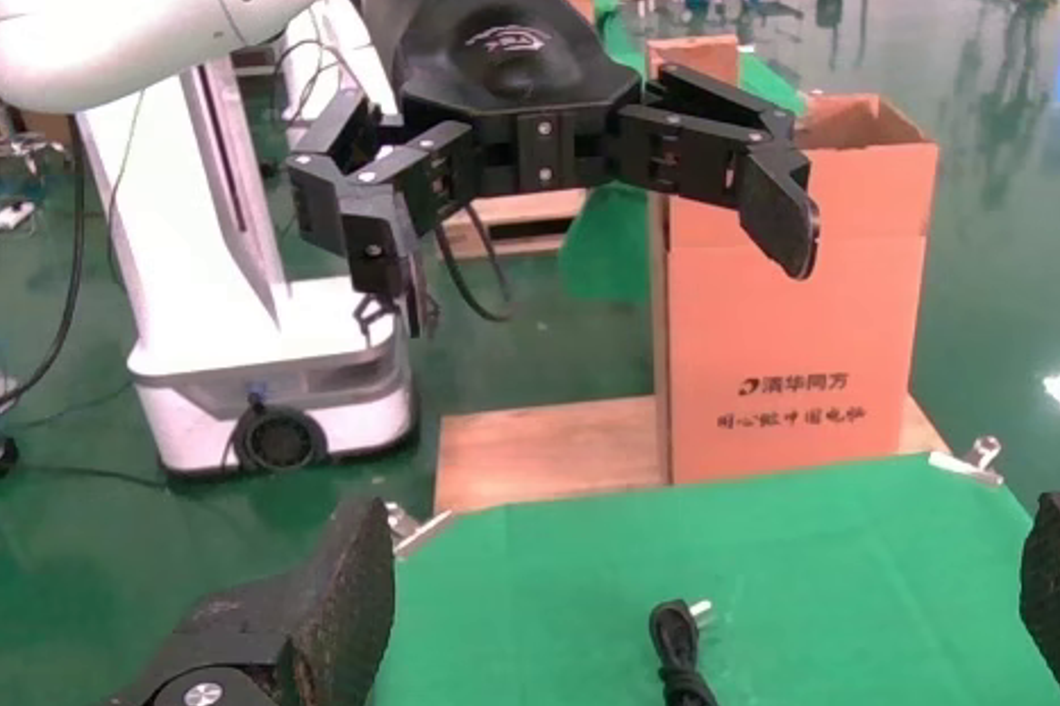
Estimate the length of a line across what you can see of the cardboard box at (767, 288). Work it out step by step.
True span: about 40.9 cm
Opposite edges: (663, 291), (919, 284)
Apparent span = sqrt((919 - 663)^2 + (291 - 284)^2) = 256 px
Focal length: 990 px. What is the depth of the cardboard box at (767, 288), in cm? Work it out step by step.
Distance from the camera = focal length * true span / apparent span = 990 * 40.9 / 256 = 158.2 cm
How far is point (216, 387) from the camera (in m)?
2.15
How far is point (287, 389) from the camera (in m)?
2.19
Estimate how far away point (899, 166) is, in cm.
145.5
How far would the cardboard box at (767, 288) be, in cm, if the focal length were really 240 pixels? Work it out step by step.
Distance from the camera = focal length * true span / apparent span = 240 * 40.9 / 256 = 38.3 cm
